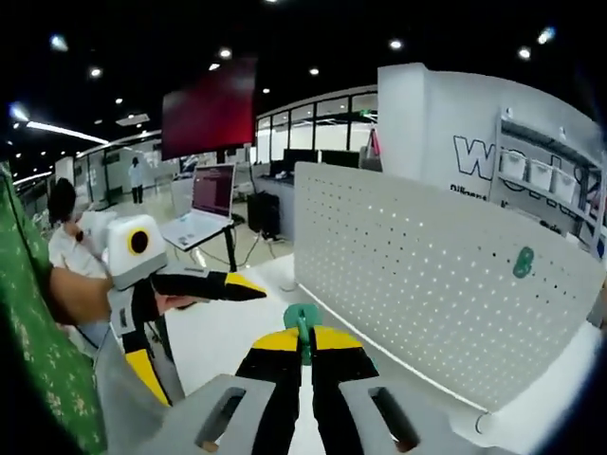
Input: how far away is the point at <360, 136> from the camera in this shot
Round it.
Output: Looks like 11 feet.
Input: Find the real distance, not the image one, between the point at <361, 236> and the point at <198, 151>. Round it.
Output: Around 2 feet.
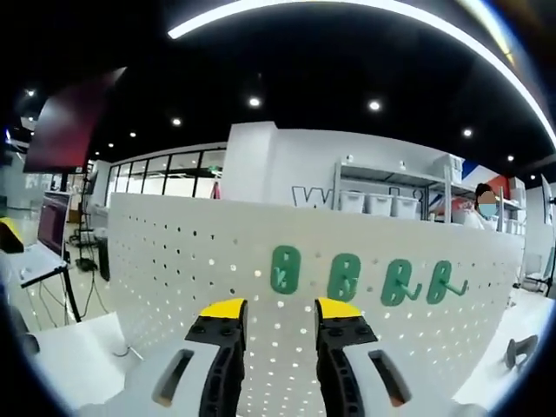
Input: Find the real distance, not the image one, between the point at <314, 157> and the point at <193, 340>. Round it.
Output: Around 9 feet.
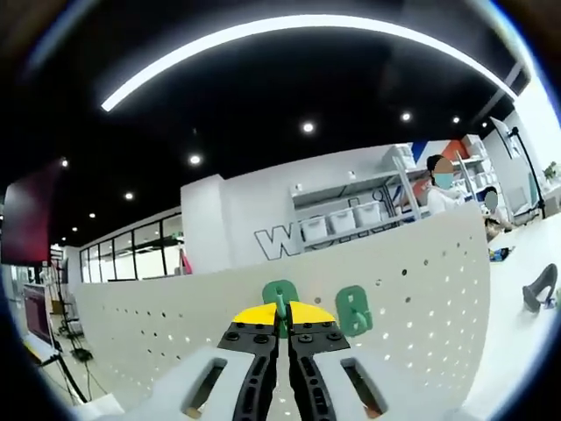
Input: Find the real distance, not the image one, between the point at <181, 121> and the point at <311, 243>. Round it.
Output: Around 8 feet.
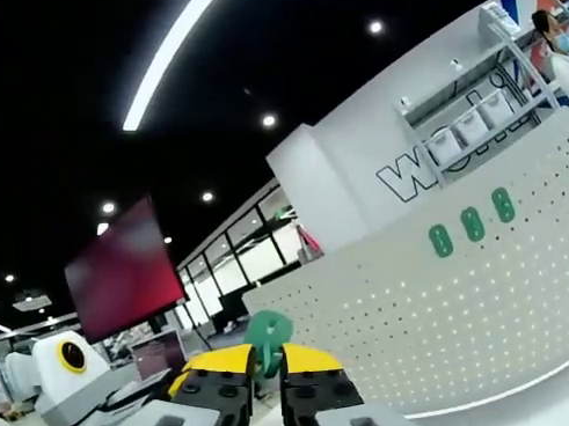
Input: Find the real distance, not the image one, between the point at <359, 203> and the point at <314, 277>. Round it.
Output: Around 8 feet.
